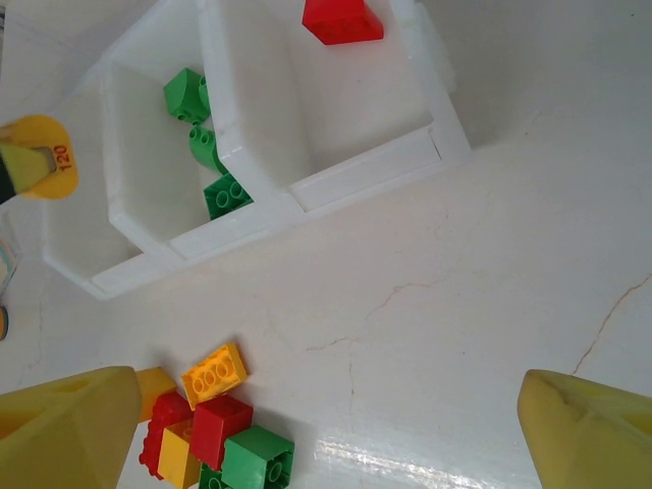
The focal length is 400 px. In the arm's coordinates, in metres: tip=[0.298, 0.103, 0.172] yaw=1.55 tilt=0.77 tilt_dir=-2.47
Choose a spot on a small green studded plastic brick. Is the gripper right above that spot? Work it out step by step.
Small green studded plastic brick: at (259, 455)
Where the gripper would land: (475, 328)
Offset right in the image ≈ -0.135 m
Offset up in the image ≈ -0.091 m
Image right, in the arm's axes = (cos(yaw), sin(yaw)) = (cos(1.55), sin(1.55)) = (0.021, 1.000)
Image up, in the arm's axes = (-sin(yaw), cos(yaw)) = (-1.000, 0.021)
Move = offset right × image right + offset up × image up = -0.135 × (0.021, 1.000) + (-0.091) × (-1.000, 0.021) = (0.088, -0.137) m
Target = tip + move = (0.298, 0.103) + (0.088, -0.137) = (0.386, -0.034) m
Length of the move = √(0.088² + (-0.137)²) = 0.163 m
Lined up (within 0.02 m)? 0.163 ≥ 0.02, so no
